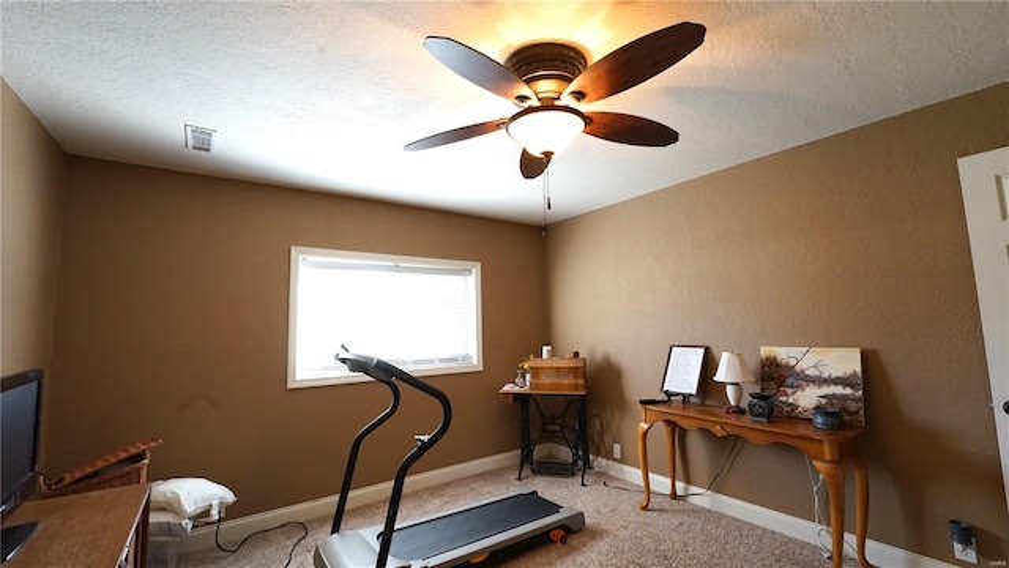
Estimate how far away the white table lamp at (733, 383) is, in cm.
276.8
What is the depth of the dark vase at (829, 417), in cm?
230.3
